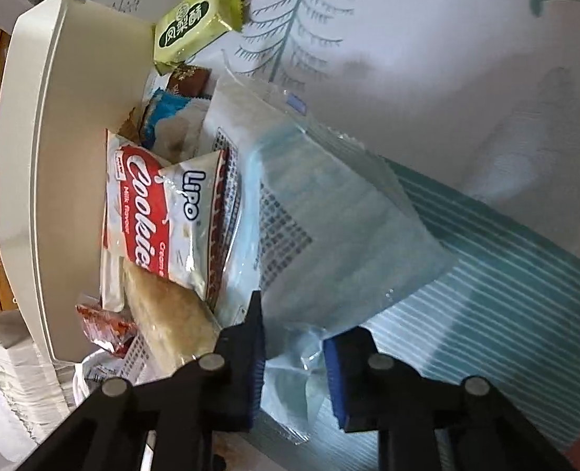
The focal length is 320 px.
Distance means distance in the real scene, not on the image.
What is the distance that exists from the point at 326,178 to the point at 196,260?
2.66 inches

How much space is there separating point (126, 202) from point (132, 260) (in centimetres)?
3.1

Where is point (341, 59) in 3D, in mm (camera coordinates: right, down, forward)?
(24, -80, 130)

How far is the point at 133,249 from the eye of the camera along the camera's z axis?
0.15 meters

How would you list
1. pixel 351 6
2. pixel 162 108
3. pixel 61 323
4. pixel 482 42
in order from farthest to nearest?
pixel 61 323 → pixel 162 108 → pixel 351 6 → pixel 482 42

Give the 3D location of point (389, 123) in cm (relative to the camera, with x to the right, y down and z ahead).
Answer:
(4.2, -4.7, 12.6)

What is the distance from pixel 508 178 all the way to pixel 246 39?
0.15 metres

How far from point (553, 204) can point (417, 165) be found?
6.2 centimetres

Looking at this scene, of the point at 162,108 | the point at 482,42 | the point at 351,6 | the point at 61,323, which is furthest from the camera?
the point at 61,323

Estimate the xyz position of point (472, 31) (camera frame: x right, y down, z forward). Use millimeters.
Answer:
(76, -83, 97)

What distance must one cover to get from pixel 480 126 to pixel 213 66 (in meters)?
0.15

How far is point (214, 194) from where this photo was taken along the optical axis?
130 millimetres

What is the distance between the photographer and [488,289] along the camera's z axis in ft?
0.38

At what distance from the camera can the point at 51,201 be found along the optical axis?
164mm

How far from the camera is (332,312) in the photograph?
9.7 centimetres

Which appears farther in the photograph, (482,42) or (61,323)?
(61,323)

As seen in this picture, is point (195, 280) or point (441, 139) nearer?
point (441, 139)

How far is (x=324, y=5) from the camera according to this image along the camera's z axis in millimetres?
127

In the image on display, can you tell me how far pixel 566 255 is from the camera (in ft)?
0.31

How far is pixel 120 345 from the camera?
209mm

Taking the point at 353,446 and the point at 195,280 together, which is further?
the point at 353,446

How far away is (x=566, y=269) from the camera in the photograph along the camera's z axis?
96 mm

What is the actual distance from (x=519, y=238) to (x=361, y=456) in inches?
6.26
